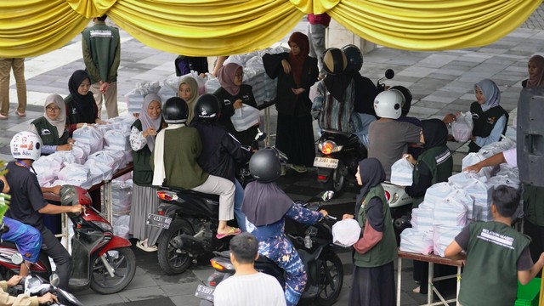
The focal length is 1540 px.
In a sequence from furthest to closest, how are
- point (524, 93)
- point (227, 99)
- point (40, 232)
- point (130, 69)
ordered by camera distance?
point (130, 69), point (227, 99), point (40, 232), point (524, 93)

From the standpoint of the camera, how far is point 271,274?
39.3 feet

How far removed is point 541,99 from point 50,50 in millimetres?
5672

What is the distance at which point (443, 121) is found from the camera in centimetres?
1387

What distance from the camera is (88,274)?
1328 centimetres

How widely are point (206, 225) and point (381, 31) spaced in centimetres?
312

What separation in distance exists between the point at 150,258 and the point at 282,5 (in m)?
3.50

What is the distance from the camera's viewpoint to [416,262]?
13.7 meters

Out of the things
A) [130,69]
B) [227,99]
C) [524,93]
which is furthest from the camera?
[130,69]

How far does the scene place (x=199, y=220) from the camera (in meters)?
14.3

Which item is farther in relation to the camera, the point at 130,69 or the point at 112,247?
the point at 130,69

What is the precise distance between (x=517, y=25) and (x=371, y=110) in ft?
19.8

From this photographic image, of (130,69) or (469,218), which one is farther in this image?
(130,69)

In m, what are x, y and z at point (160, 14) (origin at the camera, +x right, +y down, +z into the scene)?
(-0.96, -1.19, 13.20)

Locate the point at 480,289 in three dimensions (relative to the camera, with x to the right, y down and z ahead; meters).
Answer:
(1.46, 0.96, 10.77)

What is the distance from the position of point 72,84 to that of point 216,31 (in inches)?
140

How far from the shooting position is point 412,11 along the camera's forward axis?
11.6 metres

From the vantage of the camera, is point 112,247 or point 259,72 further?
point 259,72

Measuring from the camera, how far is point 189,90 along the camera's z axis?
16.1 meters

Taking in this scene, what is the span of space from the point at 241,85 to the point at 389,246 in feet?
18.6

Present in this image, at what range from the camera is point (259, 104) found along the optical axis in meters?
19.0

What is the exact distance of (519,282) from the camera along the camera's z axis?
10784mm

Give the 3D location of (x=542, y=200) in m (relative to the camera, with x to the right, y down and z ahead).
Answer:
(2.14, 0.37, 12.15)
